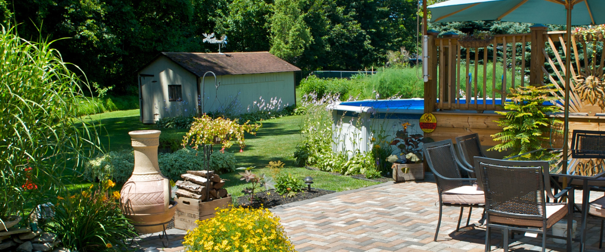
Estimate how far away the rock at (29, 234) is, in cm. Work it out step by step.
Opposite edges: (18, 237), (42, 230)
Real size ~ 17.6 cm
Size in pixels = sqrt((42 - 18)**2 + (237 - 230)**2) = 25 px
Focal length ~ 470 px
Distance from the camera = focal length * real size / size in pixels = 470 * 17.6 / 25 = 330.9 cm
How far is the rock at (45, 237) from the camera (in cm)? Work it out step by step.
Opposite edges: (32, 239), (56, 238)
Real size ~ 17.8 cm
Size in pixels = sqrt((56 - 32)**2 + (239 - 238)**2) = 24 px
Distance from the camera = focal length * real size / size in pixels = 470 * 17.8 / 24 = 348.6 cm
